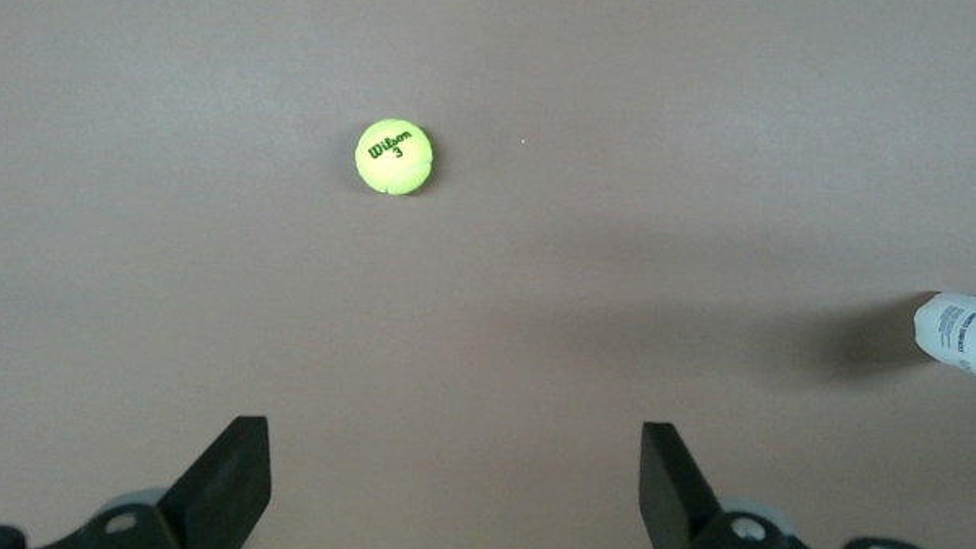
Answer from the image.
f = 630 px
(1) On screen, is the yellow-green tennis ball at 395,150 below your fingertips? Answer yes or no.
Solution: No.
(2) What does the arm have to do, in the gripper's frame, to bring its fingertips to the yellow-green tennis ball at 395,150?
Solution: In the gripper's frame, the offset from the fingertips to the yellow-green tennis ball at 395,150 is 0.078 metres left, 0.087 metres up and 0.398 metres forward.
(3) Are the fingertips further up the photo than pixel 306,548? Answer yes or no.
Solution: Yes.
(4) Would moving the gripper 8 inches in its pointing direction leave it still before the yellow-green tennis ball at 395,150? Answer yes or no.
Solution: yes
